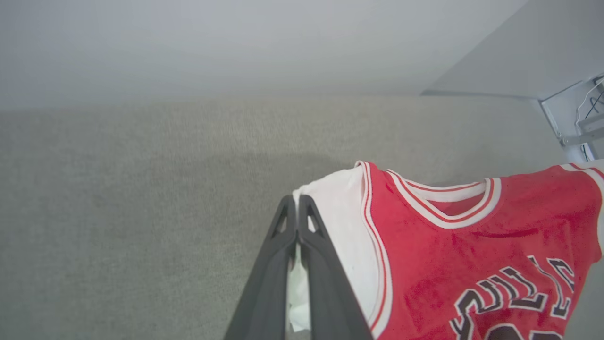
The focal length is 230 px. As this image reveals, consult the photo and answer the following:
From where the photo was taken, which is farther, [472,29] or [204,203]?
[472,29]

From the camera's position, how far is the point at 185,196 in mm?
226

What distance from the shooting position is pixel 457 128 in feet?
1.302

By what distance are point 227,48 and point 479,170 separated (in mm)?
446

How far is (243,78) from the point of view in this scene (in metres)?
0.425

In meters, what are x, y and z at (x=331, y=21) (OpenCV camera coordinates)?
(0.047, -0.217, 0.352)

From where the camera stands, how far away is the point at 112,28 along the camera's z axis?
28.4 cm

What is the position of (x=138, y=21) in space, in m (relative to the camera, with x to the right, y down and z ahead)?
(-0.206, -0.180, 0.284)

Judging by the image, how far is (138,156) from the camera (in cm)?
22.9

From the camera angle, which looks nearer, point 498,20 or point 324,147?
point 324,147

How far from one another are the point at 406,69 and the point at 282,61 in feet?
0.956

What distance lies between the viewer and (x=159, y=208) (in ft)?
0.708

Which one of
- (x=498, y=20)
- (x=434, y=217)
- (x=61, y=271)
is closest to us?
(x=61, y=271)

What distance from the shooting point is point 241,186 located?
0.244 metres

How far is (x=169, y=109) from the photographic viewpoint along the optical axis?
0.846ft

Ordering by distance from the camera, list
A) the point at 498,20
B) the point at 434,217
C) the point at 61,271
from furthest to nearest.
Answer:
the point at 498,20
the point at 434,217
the point at 61,271

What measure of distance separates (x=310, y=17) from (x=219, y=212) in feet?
0.980

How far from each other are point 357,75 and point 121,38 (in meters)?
0.413

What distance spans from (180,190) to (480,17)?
1.856ft

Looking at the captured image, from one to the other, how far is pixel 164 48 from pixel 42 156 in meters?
0.207

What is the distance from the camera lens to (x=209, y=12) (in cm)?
29.6

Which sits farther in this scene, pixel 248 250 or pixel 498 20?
pixel 498 20

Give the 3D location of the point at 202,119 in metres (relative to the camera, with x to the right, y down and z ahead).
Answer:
(-0.112, -0.050, 0.263)
